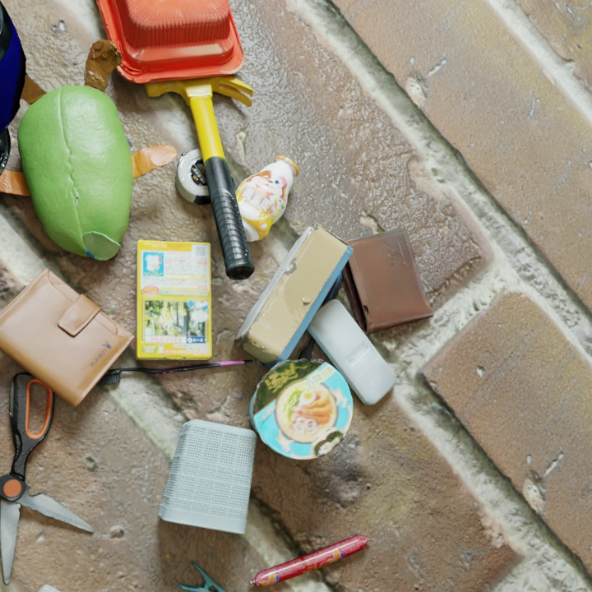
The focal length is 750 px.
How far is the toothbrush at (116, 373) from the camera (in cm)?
88.9
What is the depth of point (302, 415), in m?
0.80
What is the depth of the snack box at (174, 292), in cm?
89.2
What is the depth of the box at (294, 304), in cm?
89.8
